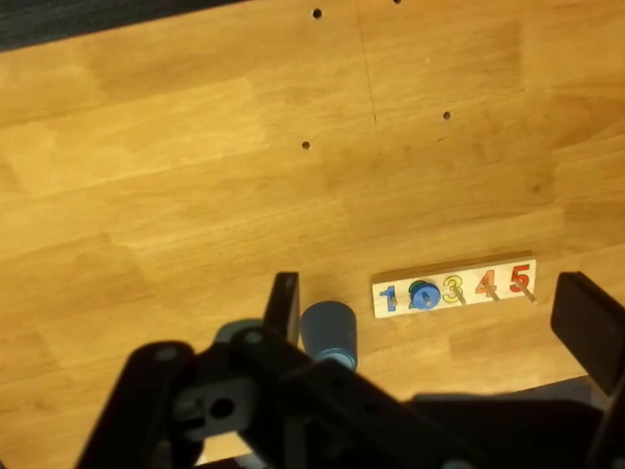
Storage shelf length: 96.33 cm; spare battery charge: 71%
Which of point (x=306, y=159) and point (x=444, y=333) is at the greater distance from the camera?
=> Point (x=444, y=333).
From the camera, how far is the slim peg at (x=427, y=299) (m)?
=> Approximately 0.606m.
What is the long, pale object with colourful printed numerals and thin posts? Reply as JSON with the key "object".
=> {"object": "wooden number peg board"}
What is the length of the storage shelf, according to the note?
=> 96.33 cm
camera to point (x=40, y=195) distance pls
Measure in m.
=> Approximately 0.544m.
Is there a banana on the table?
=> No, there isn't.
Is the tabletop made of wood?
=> Yes, the tabletop looks like wood.
